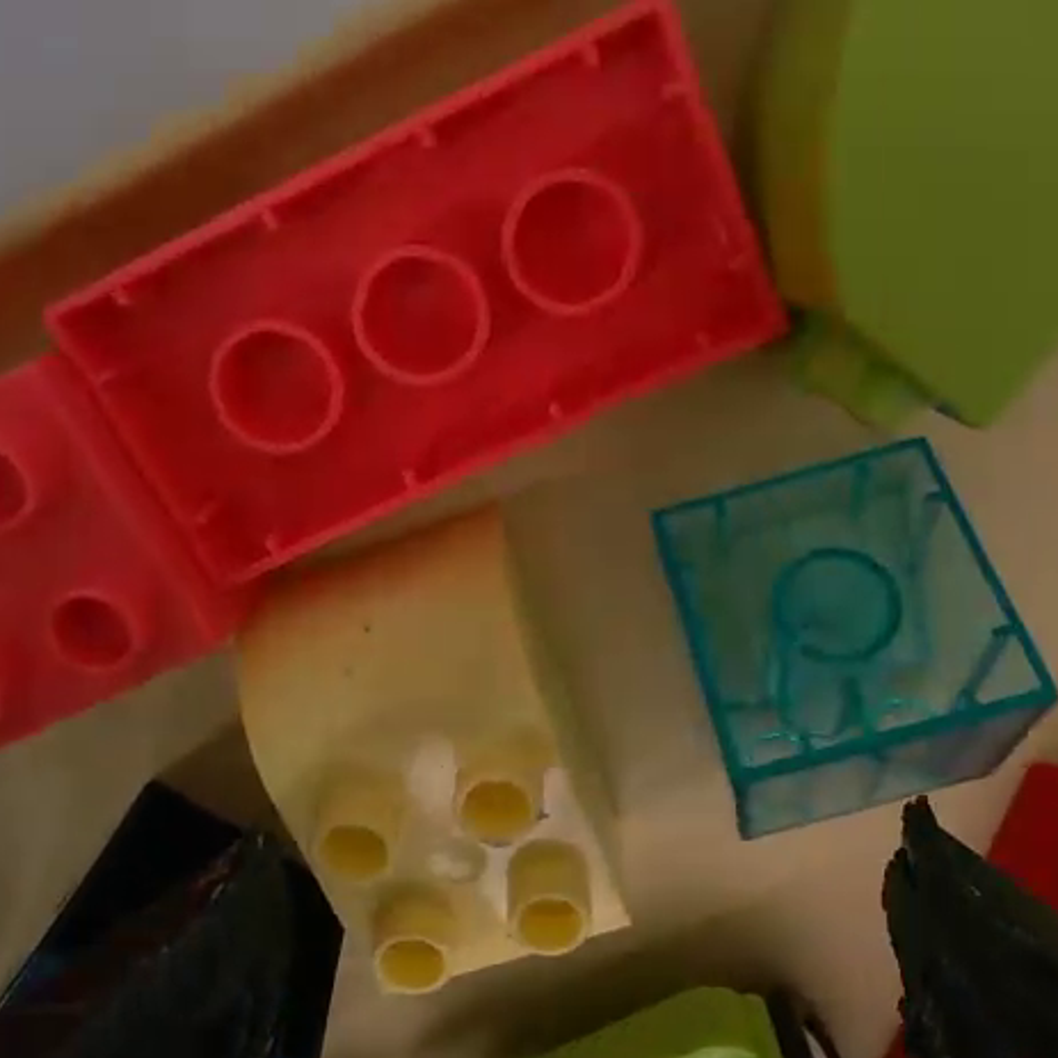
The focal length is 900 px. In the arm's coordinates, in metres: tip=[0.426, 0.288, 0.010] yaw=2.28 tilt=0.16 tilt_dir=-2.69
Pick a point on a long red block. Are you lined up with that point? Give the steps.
Long red block: at (421, 309)
Where the gripper would land: (573, 831)
Gap right in the image ≈ -0.014 m
Gap up in the image ≈ 0.058 m
Image right, in the arm's axes = (cos(yaw), sin(yaw)) = (cos(2.28), sin(2.28)) = (-0.651, 0.759)
Image up, in the arm's axes = (-sin(yaw), cos(yaw)) = (-0.759, -0.651)
Move = gap right · image right + gap up · image up = -0.014 · (-0.651, 0.759) + 0.058 · (-0.759, -0.651) = (-0.035, -0.048) m
New position = tip + move = (0.426, 0.288) + (-0.035, -0.048) = (0.391, 0.240) m
Distance to move = √((-0.035)² + (-0.048)²) = 0.059 m
Lined up (within 0.02 m)? 0.059 ≥ 0.02, so no
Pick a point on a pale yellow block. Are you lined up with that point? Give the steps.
Pale yellow block: at (428, 732)
Where the gripper would land: (573, 831)
Gap right in the image ≈ -0.016 m
Gap up in the image ≈ 0.014 m
Image right, in the arm's axes = (cos(yaw), sin(yaw)) = (cos(2.28), sin(2.28)) = (-0.651, 0.759)
Image up, in the arm's axes = (-sin(yaw), cos(yaw)) = (-0.759, -0.651)
Move = gap right · image right + gap up · image up = -0.016 · (-0.651, 0.759) + 0.014 · (-0.759, -0.651) = (0.000, -0.021) m
New position = tip + move = (0.426, 0.288) + (0.000, -0.021) = (0.426, 0.267) m
Distance to move = √(0.000² + (-0.021)²) = 0.021 m
Lined up (within 0.02 m)? 0.021 ≥ 0.02, so no
